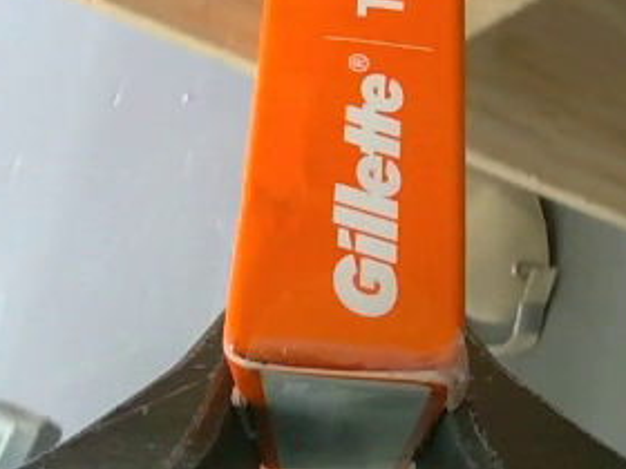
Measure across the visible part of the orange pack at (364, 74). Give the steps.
Physical size ≈ 2.3 cm
Endpoints: (260, 73), (461, 75)
Size in the image = √((461 - 260)² + (75 - 73)²) = 201 px
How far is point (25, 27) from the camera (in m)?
0.711
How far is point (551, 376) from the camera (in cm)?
52.4
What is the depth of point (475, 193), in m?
0.553
